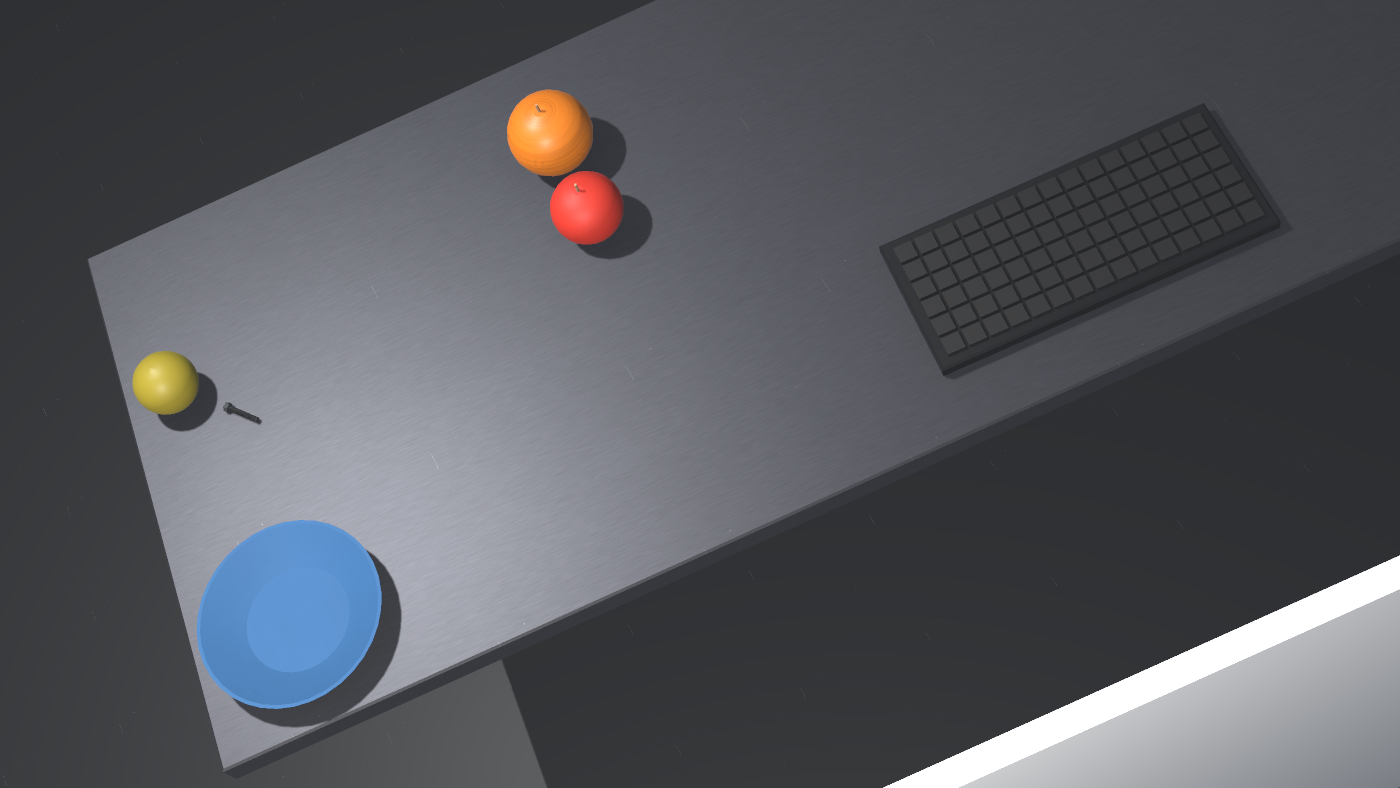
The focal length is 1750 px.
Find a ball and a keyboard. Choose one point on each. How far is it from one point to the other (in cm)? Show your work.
Ball: at (165, 382), depth ≈ 152.3 cm
Keyboard: at (1077, 238), depth ≈ 144.7 cm
Gap across the image ≈ 78.8 cm
Depth gap = 152.3 - 144.7 = 7.6 cm
Distance = sqrt(gap across the image^2 + depth gap^2) = sqrt(78.8^2 + 7.6^2) = 79.2 cm
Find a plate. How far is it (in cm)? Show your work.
Location: (289, 614)
Opposite edges: (218, 685), (359, 543)
Apparent size = sqrt((359 - 218)^2 + (685 - 543)^2) = 200 px
True size ≈ 16.1 cm
Distance = focal length * true size / apparent size = 1750 * 16.1 / 200 = 140.9 cm
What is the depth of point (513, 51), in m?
2.747
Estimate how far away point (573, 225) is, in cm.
151.3
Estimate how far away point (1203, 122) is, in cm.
146.8
